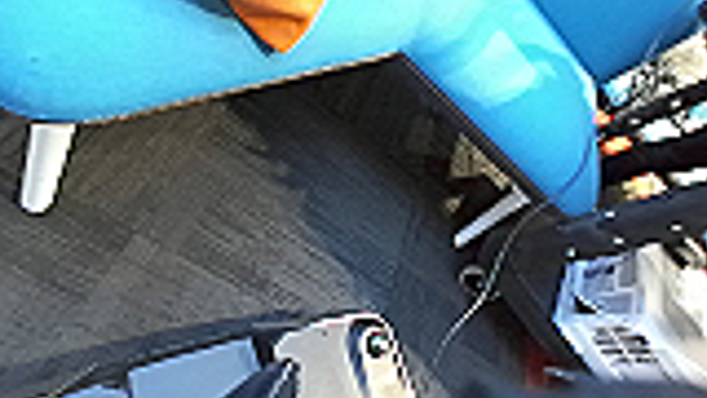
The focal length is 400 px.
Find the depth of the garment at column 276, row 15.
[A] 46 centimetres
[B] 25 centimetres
[A] 46 centimetres

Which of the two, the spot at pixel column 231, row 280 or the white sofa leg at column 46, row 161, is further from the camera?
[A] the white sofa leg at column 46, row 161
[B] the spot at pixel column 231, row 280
[B] the spot at pixel column 231, row 280

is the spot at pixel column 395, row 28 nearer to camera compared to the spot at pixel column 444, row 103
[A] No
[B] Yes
[B] Yes

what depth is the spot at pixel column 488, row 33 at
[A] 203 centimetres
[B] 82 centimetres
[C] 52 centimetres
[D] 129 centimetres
[B] 82 centimetres

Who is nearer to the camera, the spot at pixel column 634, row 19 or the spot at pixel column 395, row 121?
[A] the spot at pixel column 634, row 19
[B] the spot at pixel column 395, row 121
[A] the spot at pixel column 634, row 19

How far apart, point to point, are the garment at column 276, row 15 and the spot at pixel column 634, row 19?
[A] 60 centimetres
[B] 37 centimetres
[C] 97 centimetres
[C] 97 centimetres

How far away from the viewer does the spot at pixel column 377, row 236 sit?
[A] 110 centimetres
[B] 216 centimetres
[A] 110 centimetres

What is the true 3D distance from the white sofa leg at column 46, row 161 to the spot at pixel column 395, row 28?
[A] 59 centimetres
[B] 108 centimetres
[A] 59 centimetres

